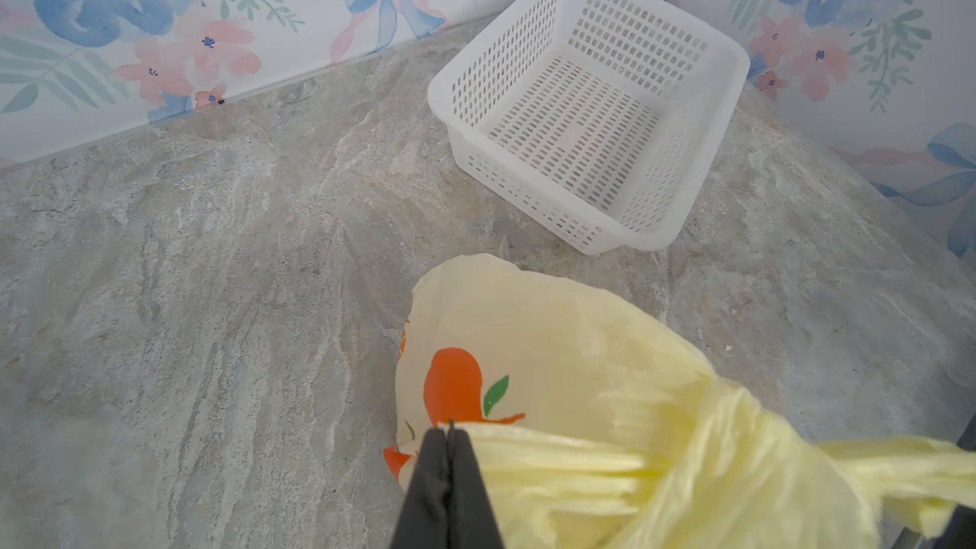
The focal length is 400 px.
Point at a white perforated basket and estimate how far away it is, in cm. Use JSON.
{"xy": [584, 101], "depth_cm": 55.5}
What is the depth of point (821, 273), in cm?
47.3
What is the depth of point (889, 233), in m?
0.51
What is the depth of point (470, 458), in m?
0.08
